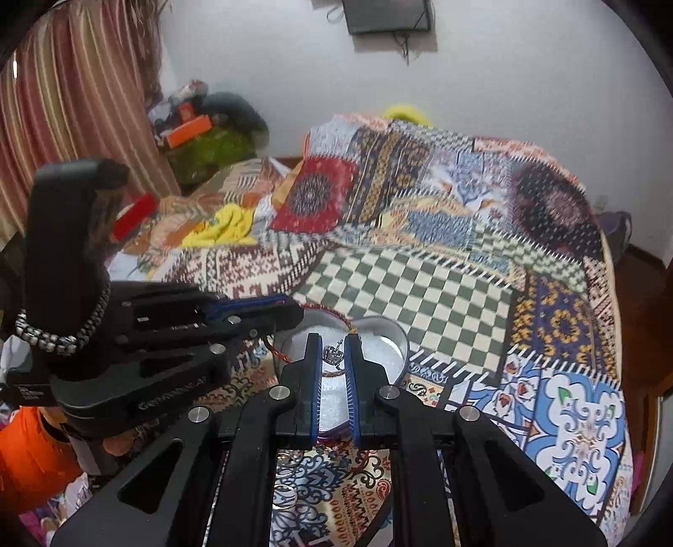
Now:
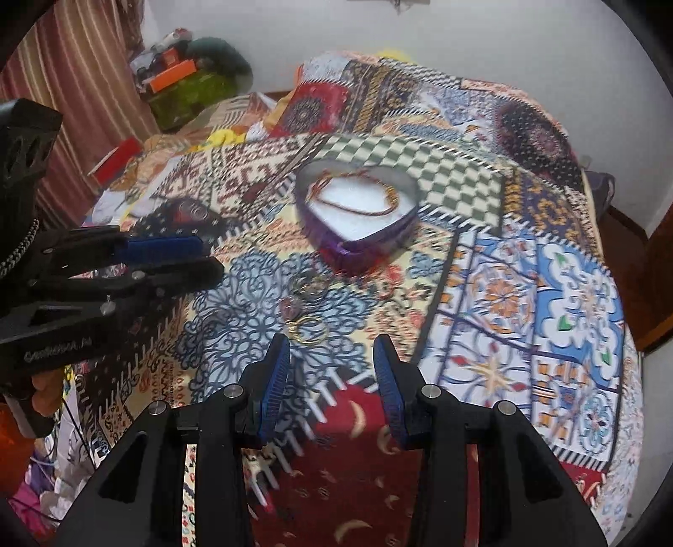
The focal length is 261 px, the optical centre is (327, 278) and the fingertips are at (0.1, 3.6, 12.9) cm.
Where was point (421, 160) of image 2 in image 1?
[422, 285]
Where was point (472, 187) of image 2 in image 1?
[476, 317]
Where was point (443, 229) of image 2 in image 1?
[433, 383]
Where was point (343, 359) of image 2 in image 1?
[307, 525]
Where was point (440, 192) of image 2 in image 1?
[438, 332]
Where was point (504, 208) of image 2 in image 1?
[510, 340]
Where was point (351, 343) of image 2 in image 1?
[315, 512]
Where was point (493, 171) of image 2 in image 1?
[503, 288]
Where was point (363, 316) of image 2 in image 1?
[331, 488]
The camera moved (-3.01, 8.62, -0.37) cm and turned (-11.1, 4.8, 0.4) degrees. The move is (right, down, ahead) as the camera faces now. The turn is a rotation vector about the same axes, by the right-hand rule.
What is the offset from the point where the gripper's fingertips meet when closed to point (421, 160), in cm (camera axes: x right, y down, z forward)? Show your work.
Same point in image 1: (422, 285)
Lens distortion: too large to triangulate
Depth ≈ 24.7 cm
Right of the camera ≈ 10.1 cm
Down from the camera ≈ -12.7 cm
Offset = (right, down, depth) - fingertips = (10.1, -12.7, 24.7) - (0.1, 3.6, 12.9) = (10.0, -16.3, 11.8) cm
Is that point where the fingertips would close? no
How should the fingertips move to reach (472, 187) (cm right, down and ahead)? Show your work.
Same point in image 1: (476, 317)
Lens distortion: too large to triangulate
Depth ≈ 22.4 cm
Right of the camera ≈ 14.8 cm
Down from the camera ≈ -9.3 cm
Offset = (right, down, depth) - fingertips = (14.8, -9.3, 22.4) - (0.1, 3.6, 12.9) = (14.7, -12.9, 9.5) cm
Is that point where the fingertips would close? no
